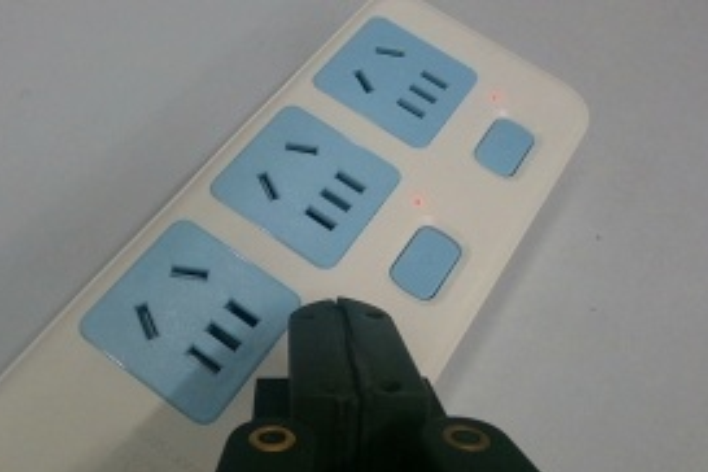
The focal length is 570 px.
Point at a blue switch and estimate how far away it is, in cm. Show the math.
Position in the image: (507, 143)
Edge pixels: (485, 134), (521, 158)
Span in pixels = sqrt((521 - 485)**2 + (158 - 134)**2) = 43 px
True span ~ 1.1 cm
Distance = focal length * true span / span in pixels = 570 * 1.1 / 43 = 14.6 cm
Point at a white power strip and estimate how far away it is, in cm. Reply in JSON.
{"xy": [369, 195], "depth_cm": 13.2}
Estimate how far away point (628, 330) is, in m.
0.159
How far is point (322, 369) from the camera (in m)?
0.083
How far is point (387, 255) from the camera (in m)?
0.126
